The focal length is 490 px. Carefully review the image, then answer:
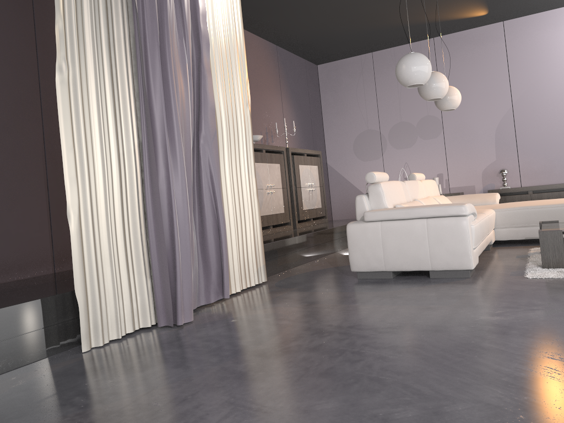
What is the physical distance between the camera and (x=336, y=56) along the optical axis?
8.15 metres

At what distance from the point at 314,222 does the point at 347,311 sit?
4059mm

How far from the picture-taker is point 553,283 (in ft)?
10.0

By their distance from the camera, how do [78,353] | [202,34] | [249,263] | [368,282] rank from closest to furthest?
[78,353] < [202,34] < [368,282] < [249,263]

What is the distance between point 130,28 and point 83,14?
0.35m

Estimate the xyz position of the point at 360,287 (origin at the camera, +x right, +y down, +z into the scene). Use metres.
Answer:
(0.57, 0.72, 3.54)

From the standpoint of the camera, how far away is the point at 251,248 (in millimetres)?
3996

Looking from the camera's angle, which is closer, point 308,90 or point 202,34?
point 202,34

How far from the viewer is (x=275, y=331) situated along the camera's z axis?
2.55m

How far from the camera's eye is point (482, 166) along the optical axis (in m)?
7.34

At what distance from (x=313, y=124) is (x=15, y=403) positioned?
22.3 feet

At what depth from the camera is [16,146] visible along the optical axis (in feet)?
11.5

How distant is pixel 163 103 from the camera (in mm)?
2942

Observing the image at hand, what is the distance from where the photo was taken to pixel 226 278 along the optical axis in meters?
3.30

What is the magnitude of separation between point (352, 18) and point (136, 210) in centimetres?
466

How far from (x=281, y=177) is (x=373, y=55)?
322cm

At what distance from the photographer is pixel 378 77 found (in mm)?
8066

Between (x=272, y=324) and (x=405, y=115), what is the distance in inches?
232

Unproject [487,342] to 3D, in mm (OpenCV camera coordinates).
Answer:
(866, 652, 2053)

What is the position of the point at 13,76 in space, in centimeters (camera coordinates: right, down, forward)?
(-195, -81, 354)

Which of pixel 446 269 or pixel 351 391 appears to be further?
pixel 446 269

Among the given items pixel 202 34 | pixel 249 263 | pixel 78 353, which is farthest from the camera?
pixel 249 263

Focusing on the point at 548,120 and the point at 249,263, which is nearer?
the point at 249,263
